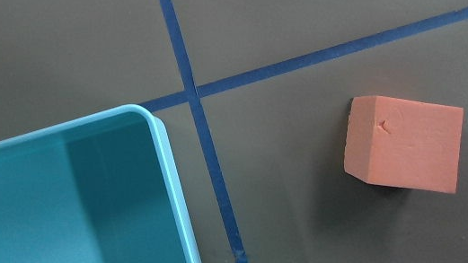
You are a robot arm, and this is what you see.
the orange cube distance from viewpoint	288 millimeters.
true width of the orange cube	82 millimeters.
